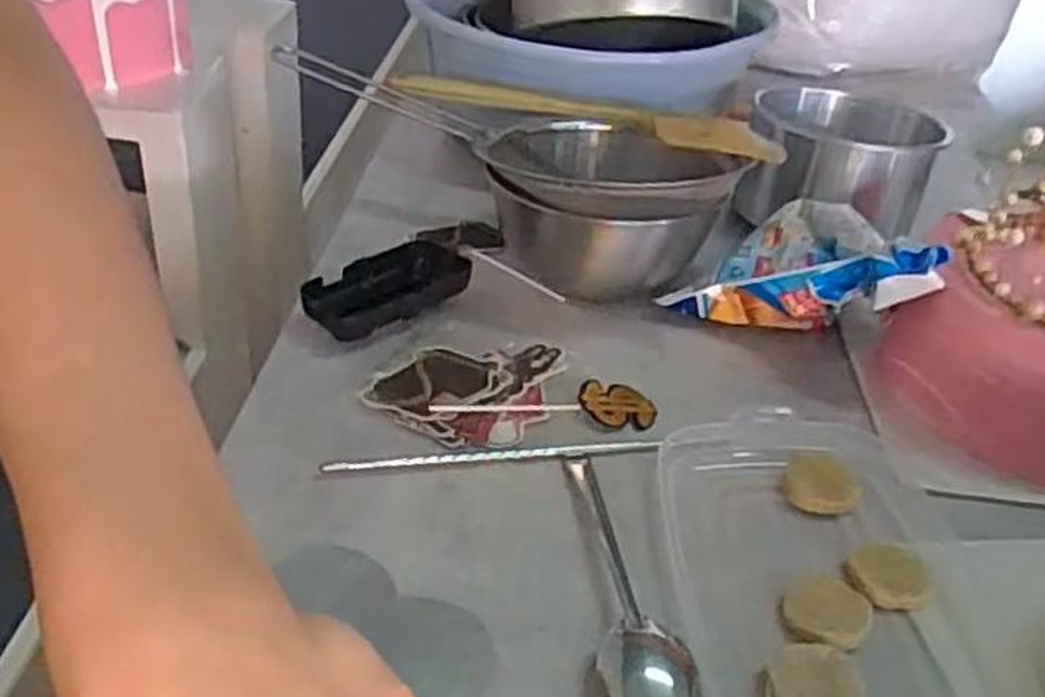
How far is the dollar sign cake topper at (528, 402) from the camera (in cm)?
51.4
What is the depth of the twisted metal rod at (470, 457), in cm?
48.3
